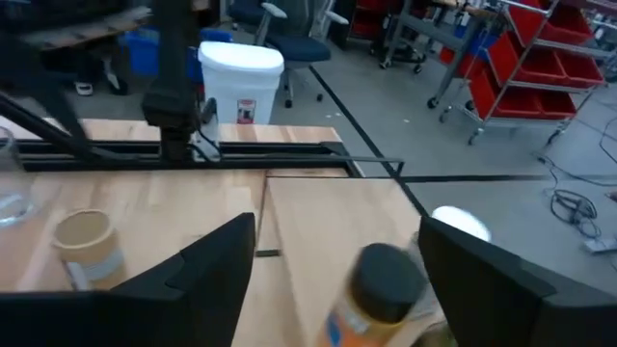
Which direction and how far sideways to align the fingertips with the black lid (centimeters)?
right: 3.6 cm

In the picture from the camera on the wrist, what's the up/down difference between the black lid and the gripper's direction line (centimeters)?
down: 6.7 cm

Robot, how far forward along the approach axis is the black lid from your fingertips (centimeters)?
approx. 5.5 cm

